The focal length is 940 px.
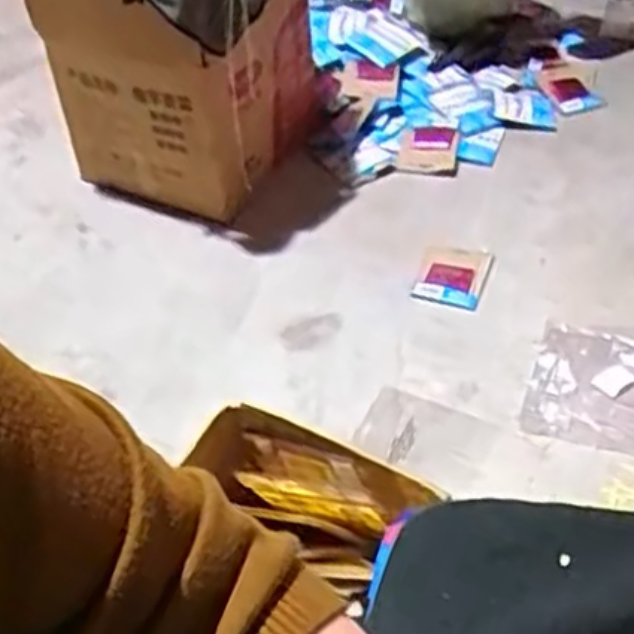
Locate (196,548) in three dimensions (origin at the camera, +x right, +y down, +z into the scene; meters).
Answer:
(-0.044, 0.084, 0.341)

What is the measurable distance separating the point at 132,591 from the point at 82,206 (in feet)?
5.236

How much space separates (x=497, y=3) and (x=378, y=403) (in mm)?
1073

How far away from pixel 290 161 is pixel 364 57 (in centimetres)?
31.3

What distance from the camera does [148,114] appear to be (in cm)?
165.6

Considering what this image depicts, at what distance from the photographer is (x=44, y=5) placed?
5.324ft

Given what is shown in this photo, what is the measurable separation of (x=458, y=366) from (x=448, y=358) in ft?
0.074

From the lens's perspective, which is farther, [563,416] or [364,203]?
[364,203]

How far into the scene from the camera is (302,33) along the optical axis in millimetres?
1813

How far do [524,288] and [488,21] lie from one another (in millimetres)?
868

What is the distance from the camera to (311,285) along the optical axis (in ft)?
5.396

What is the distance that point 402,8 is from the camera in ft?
7.229

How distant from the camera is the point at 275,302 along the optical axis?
163.1cm

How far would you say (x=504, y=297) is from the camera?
5.247ft

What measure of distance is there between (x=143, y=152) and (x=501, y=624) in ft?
4.751

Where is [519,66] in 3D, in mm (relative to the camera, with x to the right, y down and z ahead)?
(455, -559, 2125)

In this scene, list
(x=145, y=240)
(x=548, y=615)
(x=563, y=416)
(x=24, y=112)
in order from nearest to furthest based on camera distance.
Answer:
(x=548, y=615) < (x=563, y=416) < (x=145, y=240) < (x=24, y=112)

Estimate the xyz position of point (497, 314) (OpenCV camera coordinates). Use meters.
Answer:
(0.305, -0.005, 1.577)

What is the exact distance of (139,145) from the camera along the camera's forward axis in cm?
172.6

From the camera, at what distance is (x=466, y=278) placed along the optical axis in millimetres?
1622

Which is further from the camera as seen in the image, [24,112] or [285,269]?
[24,112]

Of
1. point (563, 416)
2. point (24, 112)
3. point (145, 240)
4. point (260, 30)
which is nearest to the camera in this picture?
point (563, 416)
